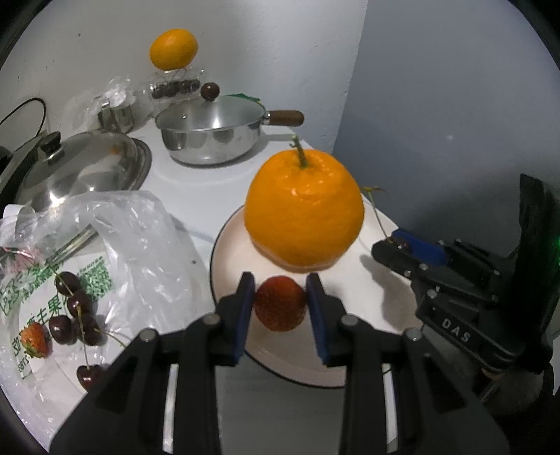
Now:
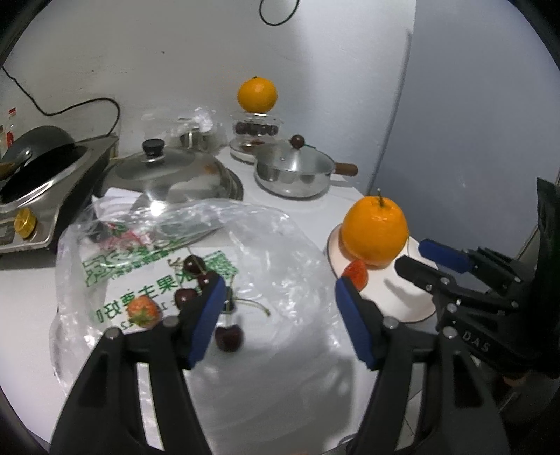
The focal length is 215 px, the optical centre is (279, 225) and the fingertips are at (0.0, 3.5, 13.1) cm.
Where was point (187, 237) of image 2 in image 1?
[67, 247]
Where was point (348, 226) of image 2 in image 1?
[248, 210]
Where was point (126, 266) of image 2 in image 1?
[28, 288]
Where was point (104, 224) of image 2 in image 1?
[3, 248]
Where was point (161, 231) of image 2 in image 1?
[43, 245]
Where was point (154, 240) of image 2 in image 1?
[43, 255]
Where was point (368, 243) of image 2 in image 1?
[278, 240]
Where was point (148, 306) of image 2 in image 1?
[31, 337]
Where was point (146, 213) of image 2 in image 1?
[28, 228]
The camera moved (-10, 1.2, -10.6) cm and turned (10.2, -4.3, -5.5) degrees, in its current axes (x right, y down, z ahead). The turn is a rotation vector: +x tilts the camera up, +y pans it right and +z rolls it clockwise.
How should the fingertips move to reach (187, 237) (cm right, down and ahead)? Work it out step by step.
In image 1: (67, 247)
Lens distortion: too large to triangulate
Depth ≈ 25.9 cm
Right of the camera ≈ -11.9 cm
Down from the camera ≈ 1.5 cm
Offset = (right, down, depth) - fingertips = (-11.9, 1.5, 25.9) - (0.0, 3.5, 13.1) = (-11.9, -2.0, 12.8) cm
Between the fingers? no
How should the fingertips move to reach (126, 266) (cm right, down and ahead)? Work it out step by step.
In image 1: (28, 288)
Lens distortion: too large to triangulate
Depth ≈ 21.7 cm
Right of the camera ≈ -19.1 cm
Down from the camera ≈ 5.2 cm
Offset = (right, down, depth) - fingertips = (-19.1, 5.2, 21.7) - (0.0, 3.5, 13.1) = (-19.1, 1.7, 8.6) cm
Between the fingers? no
